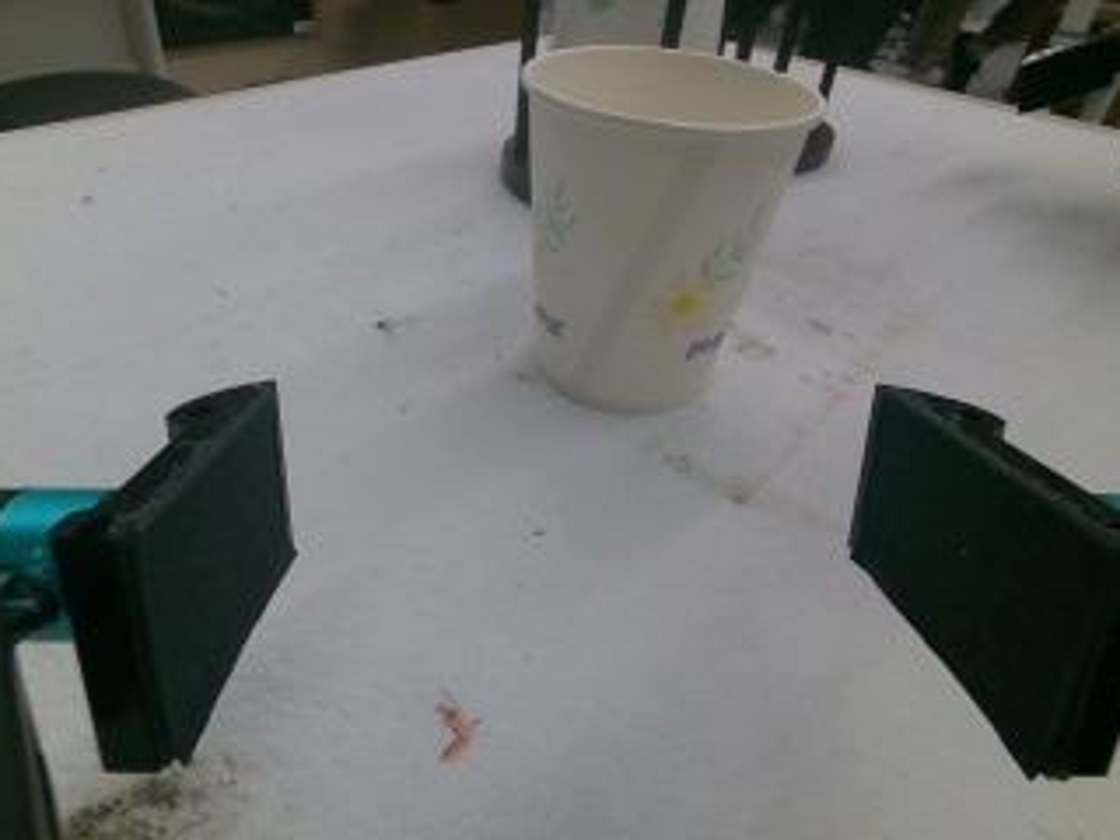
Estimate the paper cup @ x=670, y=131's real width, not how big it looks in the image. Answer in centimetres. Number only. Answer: 5.8
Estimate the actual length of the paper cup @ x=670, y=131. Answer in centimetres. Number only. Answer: 10.1
